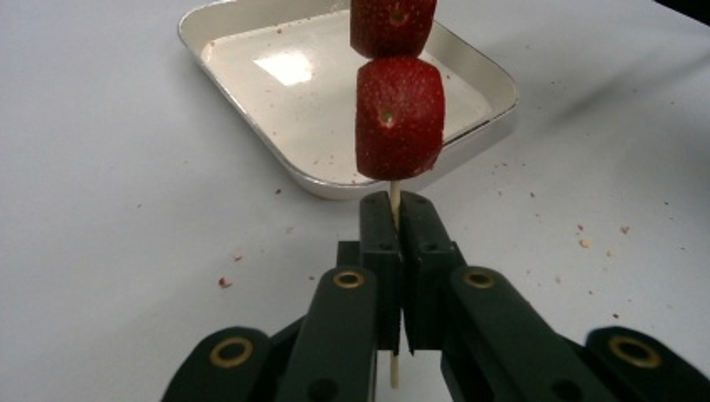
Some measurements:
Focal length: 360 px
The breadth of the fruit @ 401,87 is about 2.0 cm.
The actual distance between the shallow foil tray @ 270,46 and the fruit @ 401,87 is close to 16.5 cm.
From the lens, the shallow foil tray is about 21.6 cm away.
